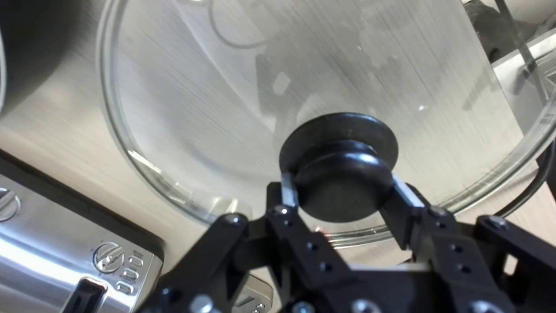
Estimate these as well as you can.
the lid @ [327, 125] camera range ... 15.4 centimetres
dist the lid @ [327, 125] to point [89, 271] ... 36.3 centimetres
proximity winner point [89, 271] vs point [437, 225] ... point [437, 225]
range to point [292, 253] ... 9.8 centimetres
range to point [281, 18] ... 22.8 centimetres
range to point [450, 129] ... 28.1 centimetres
